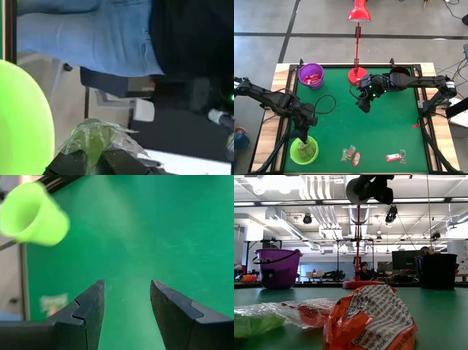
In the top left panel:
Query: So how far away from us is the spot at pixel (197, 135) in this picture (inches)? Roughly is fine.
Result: 109 in
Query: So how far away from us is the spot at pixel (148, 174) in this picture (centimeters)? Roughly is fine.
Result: 7 cm
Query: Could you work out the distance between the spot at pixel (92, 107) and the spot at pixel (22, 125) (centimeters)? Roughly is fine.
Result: 206 cm
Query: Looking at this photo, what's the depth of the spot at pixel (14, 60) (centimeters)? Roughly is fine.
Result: 33 cm
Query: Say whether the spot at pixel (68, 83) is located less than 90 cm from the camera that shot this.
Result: No
